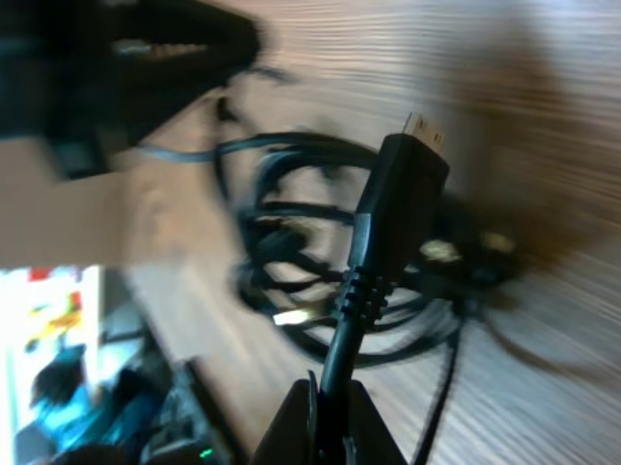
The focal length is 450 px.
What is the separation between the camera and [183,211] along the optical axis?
0.558m

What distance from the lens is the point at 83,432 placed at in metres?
2.169

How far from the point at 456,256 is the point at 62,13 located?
0.172 metres

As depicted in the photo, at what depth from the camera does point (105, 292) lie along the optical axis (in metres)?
2.214

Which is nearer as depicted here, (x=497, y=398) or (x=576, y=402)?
(x=576, y=402)

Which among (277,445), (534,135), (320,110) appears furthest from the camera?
(320,110)

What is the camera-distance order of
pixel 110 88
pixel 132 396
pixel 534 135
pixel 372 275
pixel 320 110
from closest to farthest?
pixel 372 275
pixel 110 88
pixel 534 135
pixel 320 110
pixel 132 396

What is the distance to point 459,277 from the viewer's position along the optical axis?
0.187 m

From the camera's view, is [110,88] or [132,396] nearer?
[110,88]

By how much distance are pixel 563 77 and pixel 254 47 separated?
0.129 metres

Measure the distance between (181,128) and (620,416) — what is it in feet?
1.701

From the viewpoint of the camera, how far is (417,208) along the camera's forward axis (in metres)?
0.109

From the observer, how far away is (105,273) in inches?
86.39

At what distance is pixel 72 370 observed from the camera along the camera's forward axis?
212.0 cm

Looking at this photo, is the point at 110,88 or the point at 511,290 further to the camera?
the point at 511,290

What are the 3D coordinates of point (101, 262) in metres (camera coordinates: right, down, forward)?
(-0.395, 0.056, 0.860)

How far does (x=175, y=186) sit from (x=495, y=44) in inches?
18.24

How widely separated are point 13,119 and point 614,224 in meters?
0.215

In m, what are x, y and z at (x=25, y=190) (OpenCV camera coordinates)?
(-0.474, -0.070, 0.760)

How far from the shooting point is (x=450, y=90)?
0.703ft

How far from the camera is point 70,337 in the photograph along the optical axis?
2115 mm

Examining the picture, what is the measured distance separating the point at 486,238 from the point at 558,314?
44mm

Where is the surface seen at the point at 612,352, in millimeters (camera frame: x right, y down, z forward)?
(111, 44, 158)
